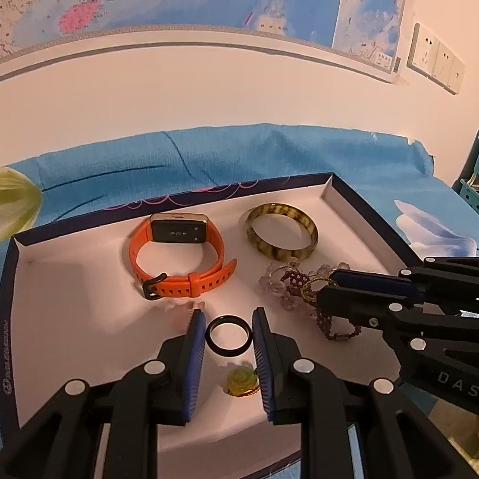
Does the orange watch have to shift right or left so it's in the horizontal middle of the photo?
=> right
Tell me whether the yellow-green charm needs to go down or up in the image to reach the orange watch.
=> up
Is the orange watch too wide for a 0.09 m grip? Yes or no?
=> No
